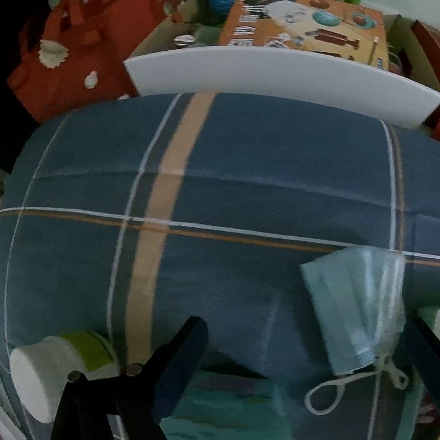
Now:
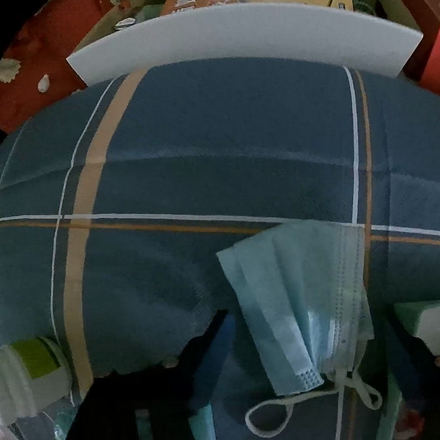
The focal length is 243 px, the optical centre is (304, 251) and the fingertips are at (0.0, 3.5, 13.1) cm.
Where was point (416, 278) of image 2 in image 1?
[433, 291]
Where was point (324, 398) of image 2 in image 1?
[366, 378]
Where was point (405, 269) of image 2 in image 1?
[426, 284]
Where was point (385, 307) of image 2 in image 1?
[411, 311]
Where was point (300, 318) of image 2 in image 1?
[361, 316]
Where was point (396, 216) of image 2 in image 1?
[420, 246]
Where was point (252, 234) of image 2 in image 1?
[326, 252]
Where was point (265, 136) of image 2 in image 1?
[326, 177]
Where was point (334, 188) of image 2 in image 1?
[376, 222]
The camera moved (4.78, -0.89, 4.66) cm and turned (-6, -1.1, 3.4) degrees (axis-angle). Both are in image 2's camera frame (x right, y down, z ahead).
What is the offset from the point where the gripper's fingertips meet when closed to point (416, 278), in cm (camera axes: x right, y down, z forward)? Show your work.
Match in image 1: (433, 291)
Lens distortion: too large to triangulate
Depth ≈ 15.3 cm
Right of the camera ≈ 7.7 cm
Down from the camera ≈ 1.8 cm
Offset = (right, down, depth) - fingertips = (7.7, 1.8, 15.3) - (0.0, 3.5, 13.1) = (7.7, -1.7, 2.2) cm
Is that point where the fingertips would close? no
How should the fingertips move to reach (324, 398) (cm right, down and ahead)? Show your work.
Match in image 1: (366, 378)
Lens distortion: too large to triangulate
Depth ≈ 13.7 cm
Right of the camera ≈ 1.3 cm
Down from the camera ≈ 9.5 cm
Offset = (right, down, depth) - fingertips = (1.3, 9.5, 13.7) - (0.0, 3.5, 13.1) = (1.3, 6.0, 0.6) cm
Is that point where the fingertips would close? no
